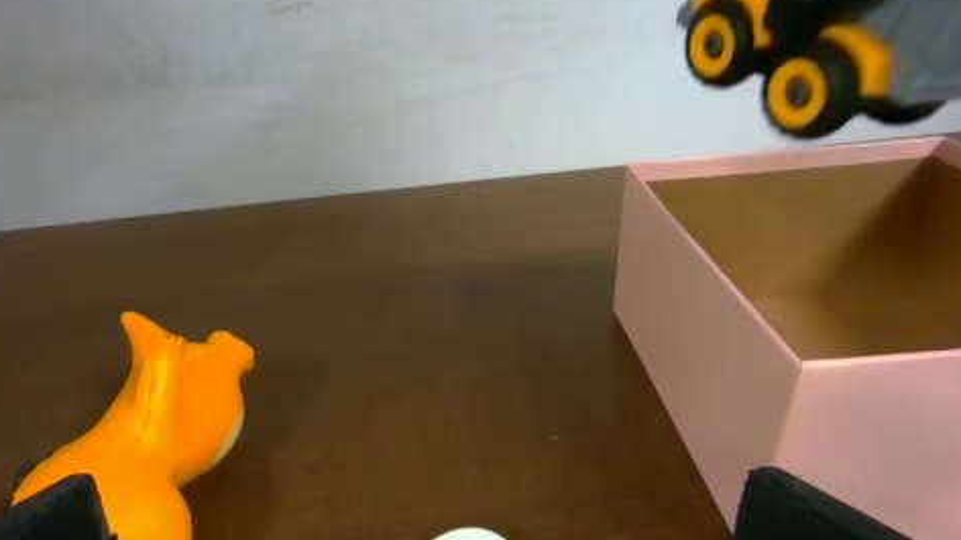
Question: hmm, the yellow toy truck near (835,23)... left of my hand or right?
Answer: right

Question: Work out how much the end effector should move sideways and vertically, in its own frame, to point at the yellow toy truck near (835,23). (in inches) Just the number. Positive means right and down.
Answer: 5.2, -2.0

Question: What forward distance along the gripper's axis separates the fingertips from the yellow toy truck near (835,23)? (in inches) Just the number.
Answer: 6.2

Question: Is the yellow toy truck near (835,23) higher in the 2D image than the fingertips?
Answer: yes

